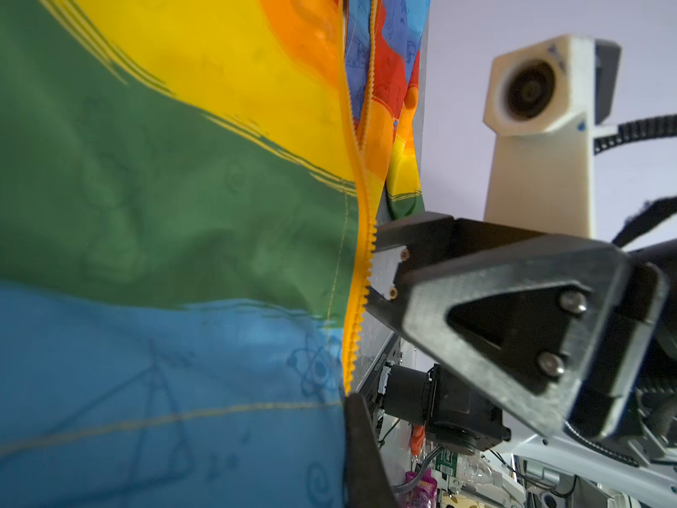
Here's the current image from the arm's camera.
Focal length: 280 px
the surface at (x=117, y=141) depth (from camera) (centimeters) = 6.6
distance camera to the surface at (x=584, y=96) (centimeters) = 11.0
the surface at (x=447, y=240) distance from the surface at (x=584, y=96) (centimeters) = 7.5
